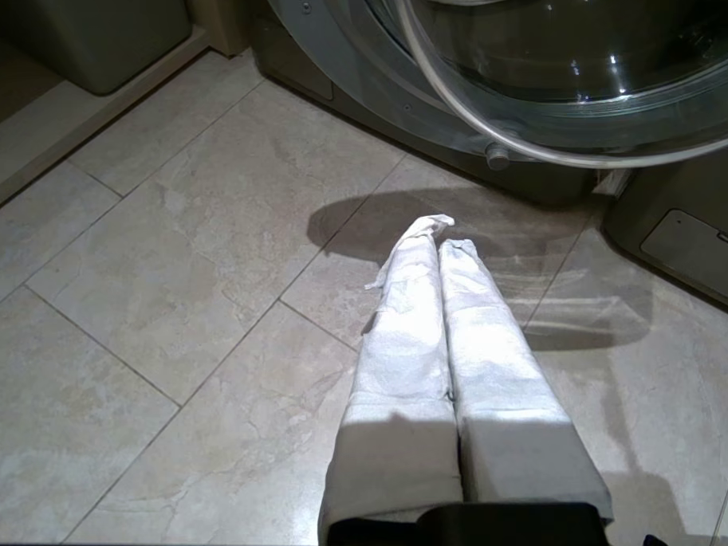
**Taking depth into account, what's the distance between the grey bin near 85,25 and the surface at 53,344 (centimeters)? No need to be exact.**
51cm

**Taking depth into account, what's the distance between the surface at 202,473 and the surface at 48,527 (centimeters)? No need to be exact.**
19cm

**Taking depth into account, what's the distance between the surface at 0,324 and the surface at 513,202 (centimeters)? No need to be exact.**
83cm

**Taking depth into account, what's the distance between the surface at 235,432 and the surface at 163,163 (centimeters)? No need to be exact.**
51cm

**Of the two, the surface at 53,344 and the surface at 48,527, which one is farther back?**
the surface at 53,344

